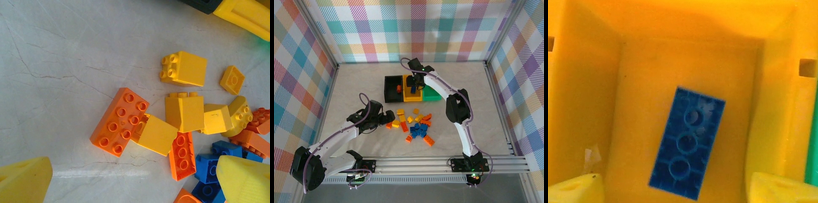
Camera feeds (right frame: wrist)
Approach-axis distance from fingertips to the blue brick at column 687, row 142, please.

6 centimeters

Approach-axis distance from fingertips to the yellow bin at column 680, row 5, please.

5 centimeters

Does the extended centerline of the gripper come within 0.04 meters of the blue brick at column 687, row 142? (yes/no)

yes

